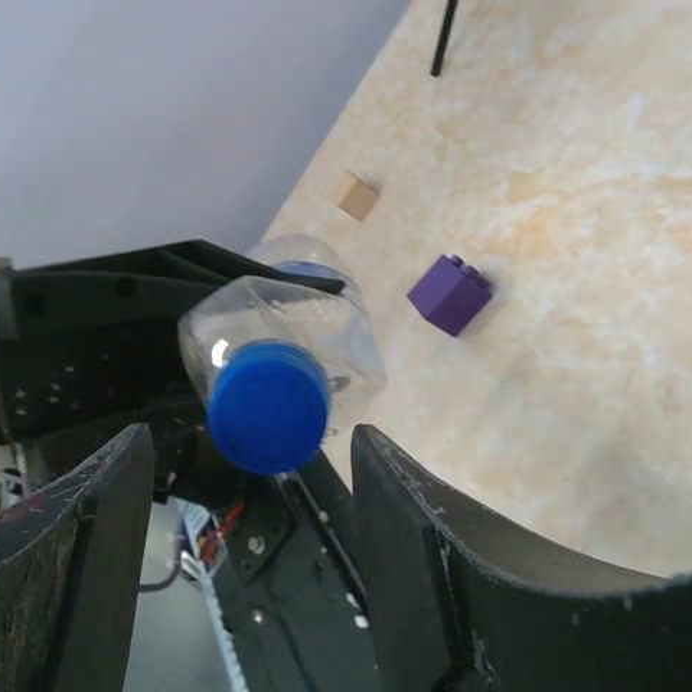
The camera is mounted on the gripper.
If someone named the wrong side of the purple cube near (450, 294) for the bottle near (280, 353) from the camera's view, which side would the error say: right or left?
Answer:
right
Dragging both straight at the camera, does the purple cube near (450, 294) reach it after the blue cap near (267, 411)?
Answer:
yes
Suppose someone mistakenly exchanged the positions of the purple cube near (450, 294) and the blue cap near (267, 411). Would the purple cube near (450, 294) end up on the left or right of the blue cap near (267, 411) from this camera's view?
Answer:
left
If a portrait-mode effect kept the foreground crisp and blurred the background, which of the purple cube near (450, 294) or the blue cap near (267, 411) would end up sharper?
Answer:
the blue cap
